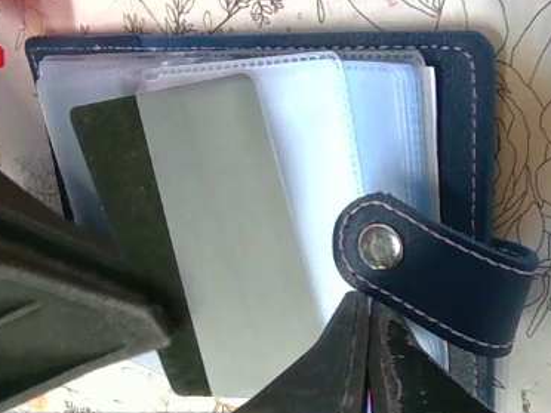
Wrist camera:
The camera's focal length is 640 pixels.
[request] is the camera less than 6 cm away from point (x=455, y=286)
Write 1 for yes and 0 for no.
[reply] 0
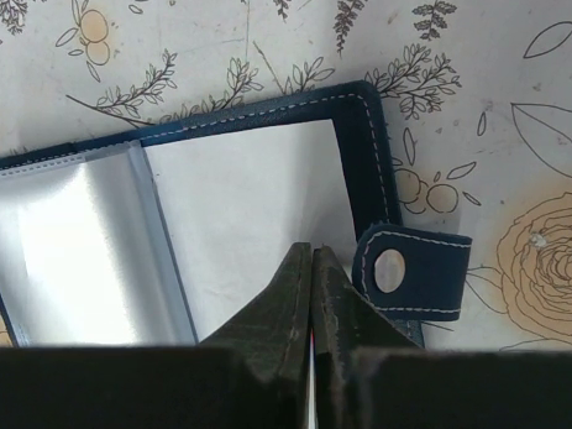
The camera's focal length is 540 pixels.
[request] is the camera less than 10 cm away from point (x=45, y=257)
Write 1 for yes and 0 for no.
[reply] 0
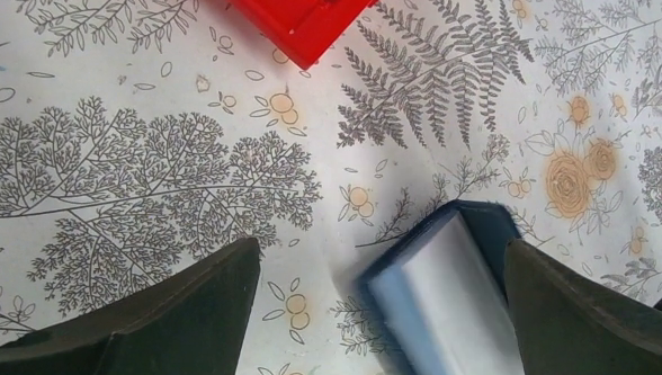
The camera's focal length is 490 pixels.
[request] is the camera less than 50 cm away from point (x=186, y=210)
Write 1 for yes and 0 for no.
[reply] 1
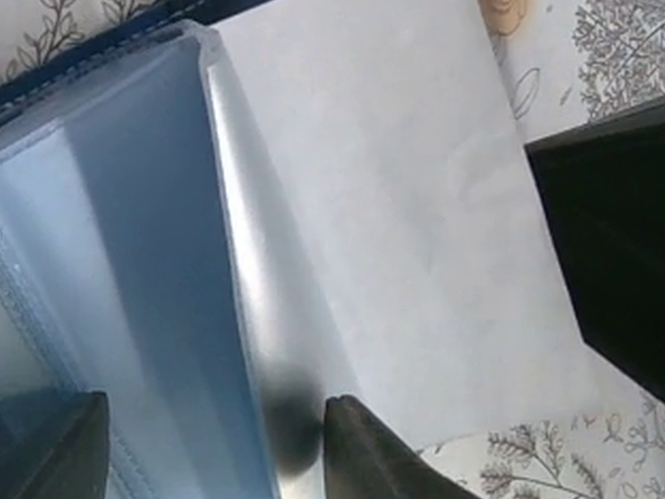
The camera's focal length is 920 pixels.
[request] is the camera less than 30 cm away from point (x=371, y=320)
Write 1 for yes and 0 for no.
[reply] 1
